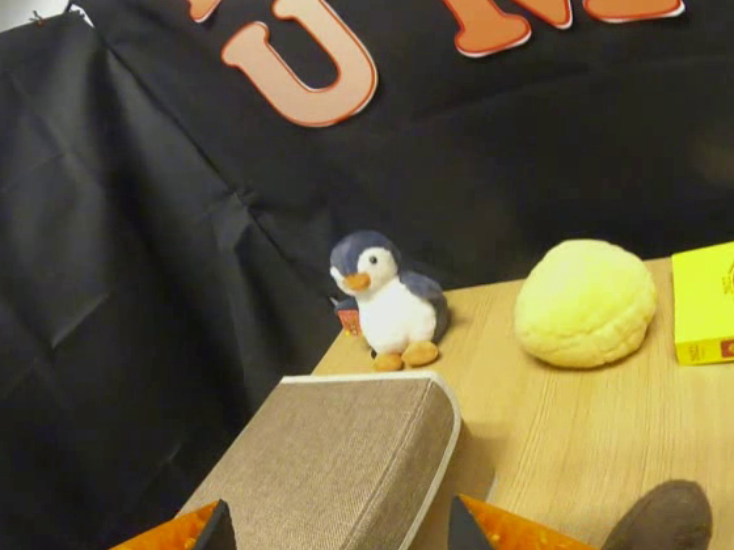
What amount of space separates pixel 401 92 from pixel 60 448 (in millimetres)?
1067

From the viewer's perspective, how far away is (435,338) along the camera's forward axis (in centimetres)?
65.8

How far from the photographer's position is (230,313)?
1.081m

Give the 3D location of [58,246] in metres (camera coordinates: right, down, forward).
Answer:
(-0.710, -0.103, 0.816)

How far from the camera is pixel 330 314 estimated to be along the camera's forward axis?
3.869 feet

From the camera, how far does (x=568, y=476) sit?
35.1 centimetres

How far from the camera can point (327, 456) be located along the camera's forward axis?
0.315m

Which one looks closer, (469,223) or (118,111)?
(469,223)

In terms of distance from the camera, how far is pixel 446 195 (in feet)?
2.609

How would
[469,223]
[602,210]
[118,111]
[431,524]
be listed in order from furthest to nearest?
[118,111], [469,223], [602,210], [431,524]

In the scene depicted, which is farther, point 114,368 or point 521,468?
point 114,368

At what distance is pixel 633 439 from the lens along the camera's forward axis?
1.126ft

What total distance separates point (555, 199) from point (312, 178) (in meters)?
0.530

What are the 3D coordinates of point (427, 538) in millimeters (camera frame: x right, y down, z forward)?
(58, 260, 305)

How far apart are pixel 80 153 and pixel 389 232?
0.818 meters

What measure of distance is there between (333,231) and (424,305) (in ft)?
1.570

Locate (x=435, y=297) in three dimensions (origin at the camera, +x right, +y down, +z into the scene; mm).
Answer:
(104, 38, 643)

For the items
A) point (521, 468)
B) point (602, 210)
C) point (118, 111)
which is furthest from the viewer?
point (118, 111)

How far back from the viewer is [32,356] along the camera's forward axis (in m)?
0.713

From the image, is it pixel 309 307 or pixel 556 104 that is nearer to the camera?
pixel 556 104

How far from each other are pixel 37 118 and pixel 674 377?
1.425 meters

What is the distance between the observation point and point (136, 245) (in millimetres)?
938

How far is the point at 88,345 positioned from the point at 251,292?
43.8 centimetres
